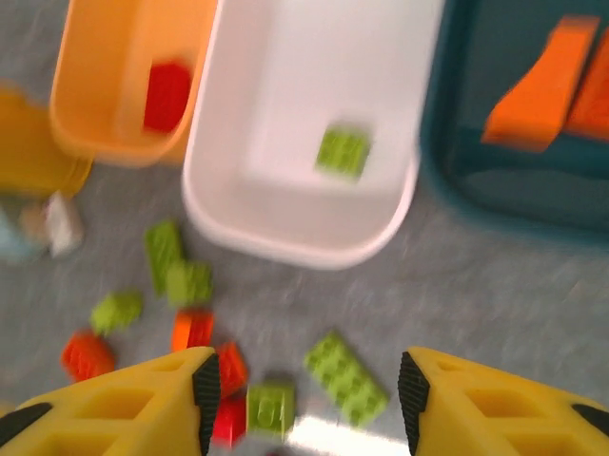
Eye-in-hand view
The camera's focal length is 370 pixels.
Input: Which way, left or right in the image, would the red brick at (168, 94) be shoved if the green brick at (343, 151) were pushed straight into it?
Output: Left.
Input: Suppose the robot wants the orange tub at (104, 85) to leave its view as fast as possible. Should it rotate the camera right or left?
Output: Right.
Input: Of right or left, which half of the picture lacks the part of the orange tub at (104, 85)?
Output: Right.
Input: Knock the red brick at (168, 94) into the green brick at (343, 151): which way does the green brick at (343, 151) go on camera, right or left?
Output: Right.
